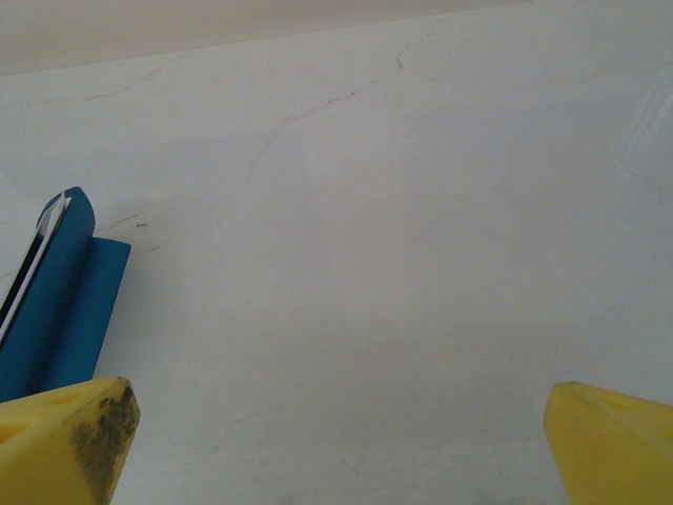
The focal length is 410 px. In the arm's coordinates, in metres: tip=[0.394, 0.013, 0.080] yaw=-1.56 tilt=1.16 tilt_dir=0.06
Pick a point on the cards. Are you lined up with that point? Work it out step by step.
Cards: at (53, 305)
Going straight down, the gripper lands at: (363, 469)
Offset right in the image ~ -0.133 m
Offset up in the image ~ 0.062 m
Image right, in the arm's axes = (cos(yaw), sin(yaw)) = (cos(-1.56), sin(-1.56)) = (0.011, -1.000)
Image up, in the arm's axes = (-sin(yaw), cos(yaw)) = (1.000, 0.011)
Move = offset right * image right + offset up * image up = -0.133 * (0.011, -1.000) + 0.062 * (1.000, 0.011) = (0.061, 0.134) m
Goal = tip + move = (0.394, 0.013) + (0.061, 0.134) = (0.455, 0.147) m
Length of the move = sqrt(0.061**2 + 0.134**2) = 0.147 m
Lined up (within 0.02 m)? 0.147 >= 0.02, so no
